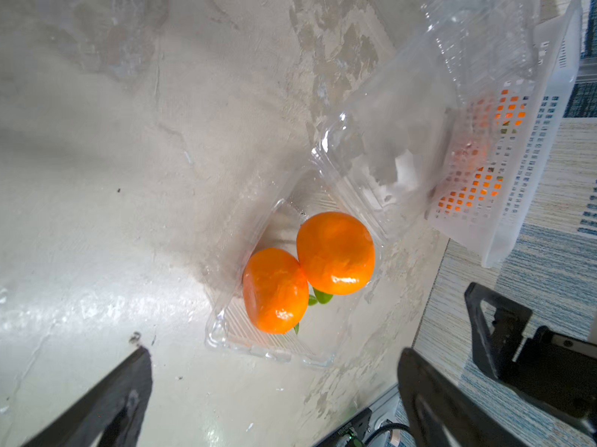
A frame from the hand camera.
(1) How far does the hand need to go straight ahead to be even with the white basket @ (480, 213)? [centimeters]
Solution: ~27.9 centimeters
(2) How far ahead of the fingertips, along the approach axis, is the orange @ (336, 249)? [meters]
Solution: ~0.091 meters
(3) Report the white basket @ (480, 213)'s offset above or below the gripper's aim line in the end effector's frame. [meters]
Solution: 0.079 meters down
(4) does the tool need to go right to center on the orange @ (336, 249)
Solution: yes
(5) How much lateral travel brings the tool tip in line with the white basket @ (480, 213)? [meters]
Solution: 0.311 meters right
